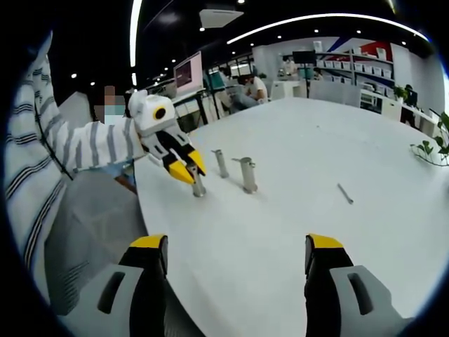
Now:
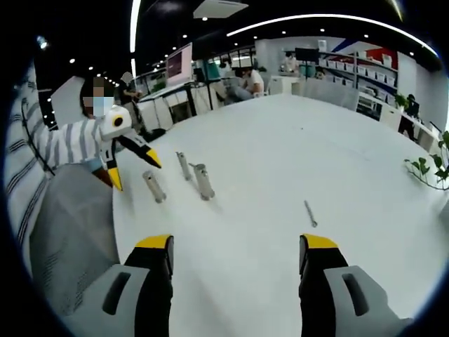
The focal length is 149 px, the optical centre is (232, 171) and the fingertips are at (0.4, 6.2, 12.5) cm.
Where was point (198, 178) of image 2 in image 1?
[244, 171]
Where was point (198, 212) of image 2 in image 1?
[242, 204]
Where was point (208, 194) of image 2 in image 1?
[251, 187]
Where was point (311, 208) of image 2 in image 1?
[345, 189]
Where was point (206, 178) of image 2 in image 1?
[252, 171]
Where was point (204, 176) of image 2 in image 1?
[251, 168]
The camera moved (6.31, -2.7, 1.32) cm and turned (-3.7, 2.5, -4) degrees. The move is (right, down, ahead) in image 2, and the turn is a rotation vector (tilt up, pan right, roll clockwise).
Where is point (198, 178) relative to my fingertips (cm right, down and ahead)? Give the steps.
Same point in image 1: (244, 171)
Lens distortion: small
Without the rotation = (244, 171) rotated by (3.7, -2.5, 4) degrees = (238, 162)
Parallax in x = 238 − 198 = 40 px
Pixels from centre = 238 − 232 = 6 px
Depth = (focal length × move right − pixels from centre × move ahead) / parallax = (149 × 6.31 − 6 × 1.32) / 40 = (940.19 − 7.92) / 40 = 932.27 / 40 = 23.3 cm
Right of the camera = (x − centre x) × depth / focal length = (198 − 232) × 23.3 / 149 = -5.3 cm
Down from the camera = (y − centre y) × depth / focal length = (178 − 171) × 23.3 / 149 = 1.1 cm
Offset = (right, down, depth) − fingertips = (-5.3, 1.1, 23.3) − (0.4, 6.2, 12.5) = (-5.7, -5.1, 10.8) cm
Between the fingers? no
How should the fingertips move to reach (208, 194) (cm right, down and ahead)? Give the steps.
Same point in image 1: (251, 187)
Lens distortion: small
Without the rotation = (251, 187) rotated by (3.7, -2.5, 4) degrees = (244, 178)
Parallax in x = 244 − 208 = 36 px
Pixels from centre = 244 − 232 = 12 px
Depth = (focal length × move right − pixels from centre × move ahead) / parallax = (149 × 6.31 − 12 × 1.32) / 36 = (940.19 − 15.84) / 36 = 924.35 / 36 = 25.7 cm
Right of the camera = (x − centre x) × depth / focal length = (208 − 232) × 25.7 / 149 = -4.1 cm
Down from the camera = (y − centre y) × depth / focal length = (194 − 171) × 25.7 / 149 = 4.0 cm
Offset = (right, down, depth) − fingertips = (-4.1, 4.0, 25.7) − (0.4, 6.2, 12.5) = (-4.5, -2.2, 13.2) cm
Between the fingers? no
